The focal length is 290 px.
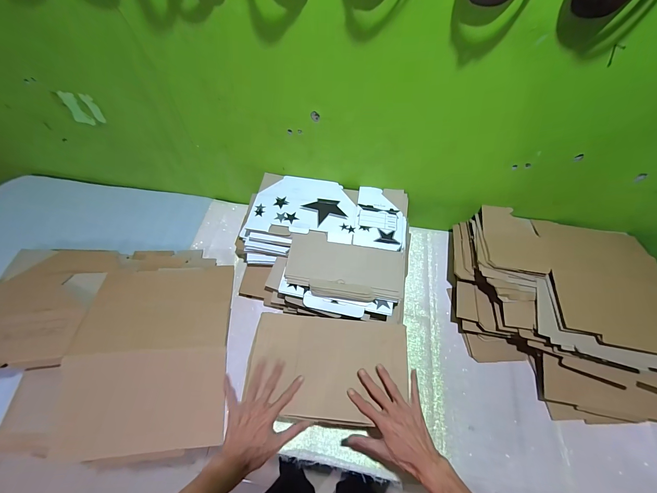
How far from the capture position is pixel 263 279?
0.761m

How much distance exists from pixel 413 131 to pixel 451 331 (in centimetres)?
49.3

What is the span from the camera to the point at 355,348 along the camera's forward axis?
62.2cm

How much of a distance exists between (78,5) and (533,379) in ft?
3.944

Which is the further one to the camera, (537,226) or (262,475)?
(262,475)

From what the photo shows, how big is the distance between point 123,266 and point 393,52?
0.799m

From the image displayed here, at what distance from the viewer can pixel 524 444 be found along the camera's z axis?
613 millimetres

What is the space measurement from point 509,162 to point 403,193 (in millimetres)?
244

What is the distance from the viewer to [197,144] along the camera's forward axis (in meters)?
0.771

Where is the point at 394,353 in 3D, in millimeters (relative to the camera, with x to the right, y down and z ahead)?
(137, 223, 605)

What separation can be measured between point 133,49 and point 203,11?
0.650 ft

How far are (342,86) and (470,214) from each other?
0.499m

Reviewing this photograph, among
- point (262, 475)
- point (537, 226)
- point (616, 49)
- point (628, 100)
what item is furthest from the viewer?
point (262, 475)

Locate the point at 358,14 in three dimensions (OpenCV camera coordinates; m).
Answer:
(0.047, -0.368, 0.461)

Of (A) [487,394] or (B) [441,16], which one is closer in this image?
(B) [441,16]

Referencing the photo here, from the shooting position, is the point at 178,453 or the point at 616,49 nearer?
the point at 616,49

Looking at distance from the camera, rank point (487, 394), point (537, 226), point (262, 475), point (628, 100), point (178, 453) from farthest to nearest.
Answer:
point (262, 475), point (537, 226), point (487, 394), point (178, 453), point (628, 100)

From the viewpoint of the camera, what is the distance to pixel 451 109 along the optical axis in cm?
57.5

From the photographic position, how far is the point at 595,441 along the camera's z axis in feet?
2.042

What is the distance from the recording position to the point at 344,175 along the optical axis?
77.2 cm

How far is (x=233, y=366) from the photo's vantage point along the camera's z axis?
0.697 metres

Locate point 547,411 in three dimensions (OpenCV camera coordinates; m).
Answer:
(0.489, 0.369, 0.646)

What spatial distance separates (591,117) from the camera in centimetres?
53.7
